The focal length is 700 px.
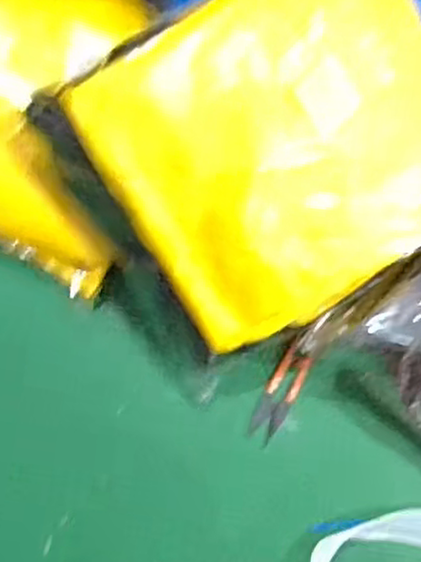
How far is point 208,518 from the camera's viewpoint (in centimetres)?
58.3

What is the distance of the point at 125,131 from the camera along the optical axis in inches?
19.22

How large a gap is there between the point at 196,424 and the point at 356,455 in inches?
5.58

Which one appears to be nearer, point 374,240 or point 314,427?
point 374,240

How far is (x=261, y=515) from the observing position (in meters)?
0.582

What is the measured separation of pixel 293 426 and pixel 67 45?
34.5cm

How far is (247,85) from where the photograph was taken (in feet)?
1.586

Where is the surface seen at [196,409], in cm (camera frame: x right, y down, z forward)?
(-1.1, 11.1, 59.9)

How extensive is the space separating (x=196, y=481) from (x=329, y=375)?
0.146 meters

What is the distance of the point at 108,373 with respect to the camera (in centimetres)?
60.8

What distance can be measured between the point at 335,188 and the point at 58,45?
23.6 cm

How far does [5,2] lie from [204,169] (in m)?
0.194

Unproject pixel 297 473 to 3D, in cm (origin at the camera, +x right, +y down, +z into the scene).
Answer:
(7.5, 16.6, 58.8)

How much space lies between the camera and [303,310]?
20.53 inches

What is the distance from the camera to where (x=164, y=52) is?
0.486 meters

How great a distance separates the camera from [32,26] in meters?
0.570

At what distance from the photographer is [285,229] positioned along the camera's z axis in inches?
19.91

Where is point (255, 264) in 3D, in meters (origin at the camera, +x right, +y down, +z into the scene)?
(0.033, -0.010, 0.505)

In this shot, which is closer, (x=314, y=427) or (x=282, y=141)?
(x=282, y=141)

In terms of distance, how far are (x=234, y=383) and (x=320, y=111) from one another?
0.234 metres
